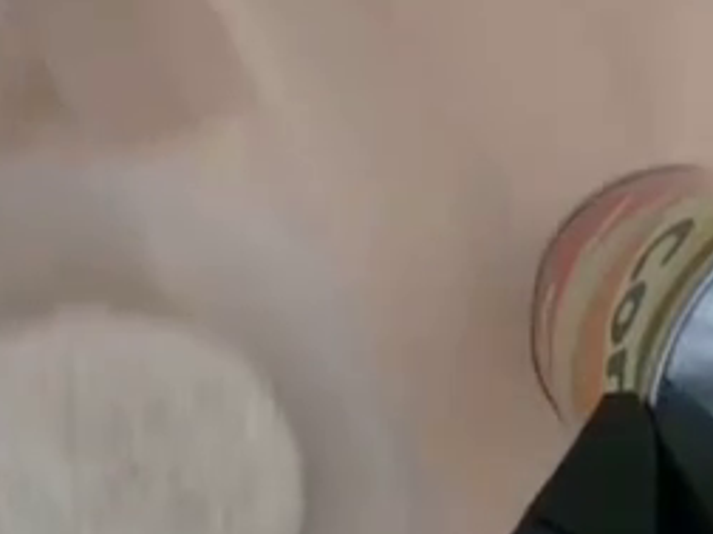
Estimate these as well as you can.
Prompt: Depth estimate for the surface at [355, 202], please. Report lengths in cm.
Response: 27.0 cm.

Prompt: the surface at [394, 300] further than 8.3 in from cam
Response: Yes.

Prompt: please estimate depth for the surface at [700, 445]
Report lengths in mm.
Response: 84 mm.

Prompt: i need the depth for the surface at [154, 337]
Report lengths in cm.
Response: 25.6 cm.

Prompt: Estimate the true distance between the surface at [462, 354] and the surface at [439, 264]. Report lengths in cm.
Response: 2.7 cm.

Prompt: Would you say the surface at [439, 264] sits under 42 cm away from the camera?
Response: Yes.

